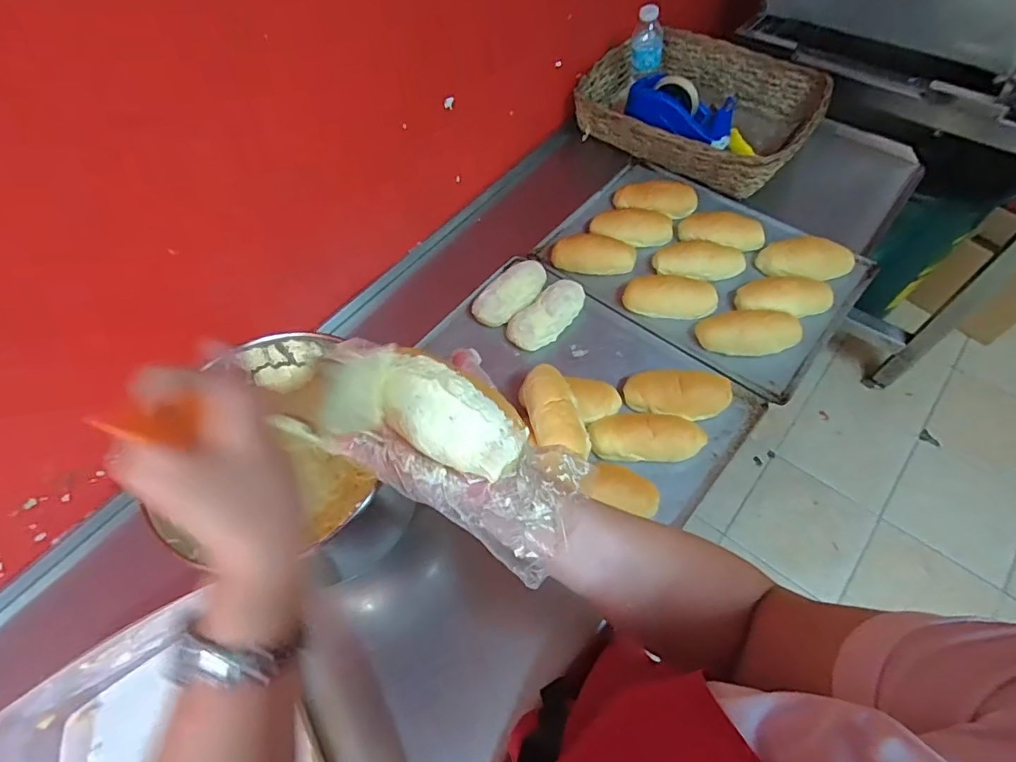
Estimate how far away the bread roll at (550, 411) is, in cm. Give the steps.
Edges: (544, 363), (582, 458)
True span ≈ 13.0 cm
Span in the image = √((582 - 544)² + (458 - 363)²) = 102 px
Focal length ≈ 510 px
Distance = focal length × true span / span in the image = 510 × 13.0 / 102 = 65.0 cm
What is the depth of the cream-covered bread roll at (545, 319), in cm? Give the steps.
Edges: (513, 345), (582, 286)
True span ≈ 13.7 cm
Span in the image = √((582 - 513)² + (345 - 286)²) = 91 px
Distance = focal length × true span / span in the image = 510 × 13.7 / 91 = 76.8 cm
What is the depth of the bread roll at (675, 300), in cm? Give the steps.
Edges: (622, 293), (718, 301)
True span ≈ 14.6 cm
Span in the image = √((718 - 622)² + (301 - 293)²) = 96 px
Distance = focal length × true span / span in the image = 510 × 14.6 / 96 = 77.6 cm
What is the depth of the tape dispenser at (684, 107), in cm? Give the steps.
Edges: (628, 89), (733, 124)
True span ≈ 19.4 cm
Span in the image = √((733 - 628)² + (124 - 89)²) = 111 px
Distance = focal length × true span / span in the image = 510 × 19.4 / 111 = 89.1 cm
